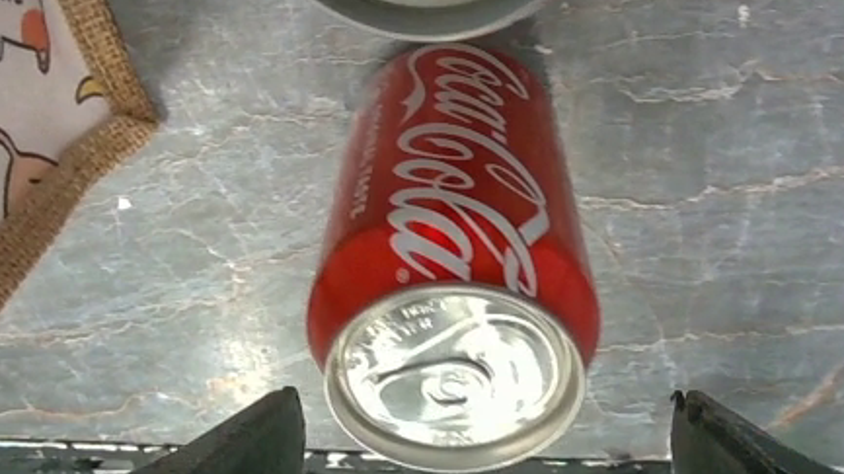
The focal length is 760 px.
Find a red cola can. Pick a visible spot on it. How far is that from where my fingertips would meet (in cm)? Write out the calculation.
Where the fingertips would meet: pixel (485, 418), depth ≈ 14.9 cm
Red cola can: pixel (453, 301), depth ≈ 14.4 cm
Forward = object depth − fingertip depth = 14.4 − 14.9 = -0.5 cm
Right of the fingertips ≈ -0.6 cm
Down from the fingertips ≈ -2.3 cm
Straight-line distance = √(forward² + right² + down²) = √((-0.5)² + (-0.6)² + (-2.3)²) = 2.4 cm
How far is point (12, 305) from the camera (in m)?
0.28
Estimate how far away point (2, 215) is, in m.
0.18
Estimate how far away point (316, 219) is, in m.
0.26
